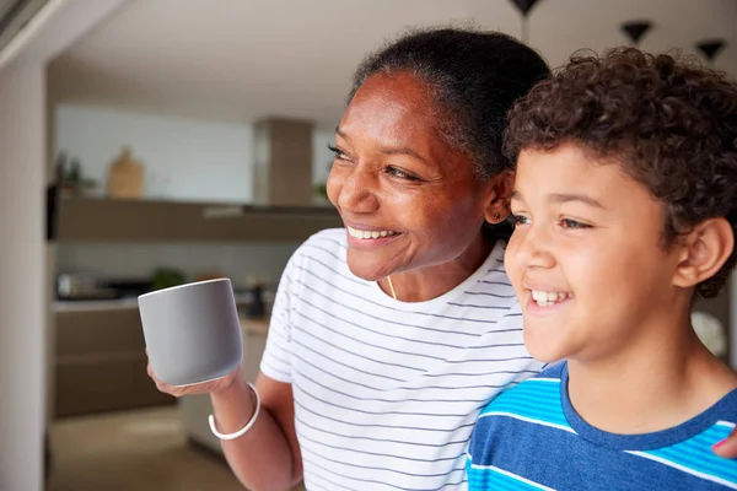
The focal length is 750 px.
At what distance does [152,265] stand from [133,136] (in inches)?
49.2

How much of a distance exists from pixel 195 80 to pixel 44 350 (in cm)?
246

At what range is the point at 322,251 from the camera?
1166 millimetres

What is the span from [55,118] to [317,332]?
5804 mm

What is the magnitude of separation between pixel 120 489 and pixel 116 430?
57.4 inches

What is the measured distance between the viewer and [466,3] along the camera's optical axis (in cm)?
384

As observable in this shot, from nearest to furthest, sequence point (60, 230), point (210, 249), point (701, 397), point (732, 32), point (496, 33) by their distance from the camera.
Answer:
point (701, 397)
point (496, 33)
point (732, 32)
point (60, 230)
point (210, 249)

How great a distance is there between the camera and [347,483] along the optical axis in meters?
1.03

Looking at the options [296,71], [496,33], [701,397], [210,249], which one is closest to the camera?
[701,397]

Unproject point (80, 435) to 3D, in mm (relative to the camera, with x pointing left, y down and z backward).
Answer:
(2137, 1408, -5531)

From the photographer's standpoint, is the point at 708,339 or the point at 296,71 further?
the point at 296,71

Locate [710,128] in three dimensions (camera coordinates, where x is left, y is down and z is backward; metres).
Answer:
(-0.30, -0.10, -0.66)

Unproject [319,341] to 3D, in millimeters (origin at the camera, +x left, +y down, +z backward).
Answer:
(72, 143, -1107)

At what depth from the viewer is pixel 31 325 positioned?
3797 mm

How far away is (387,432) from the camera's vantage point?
0.99 m

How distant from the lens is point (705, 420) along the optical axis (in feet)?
2.20

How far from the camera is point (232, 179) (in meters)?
7.77

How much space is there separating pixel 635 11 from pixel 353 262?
3.62 m

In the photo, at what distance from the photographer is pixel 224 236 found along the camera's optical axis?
23.6ft

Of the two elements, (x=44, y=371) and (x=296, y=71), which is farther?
(x=296, y=71)

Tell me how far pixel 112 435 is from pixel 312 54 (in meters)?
3.15

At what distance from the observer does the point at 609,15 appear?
4035 mm

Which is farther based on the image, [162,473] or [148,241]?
[148,241]
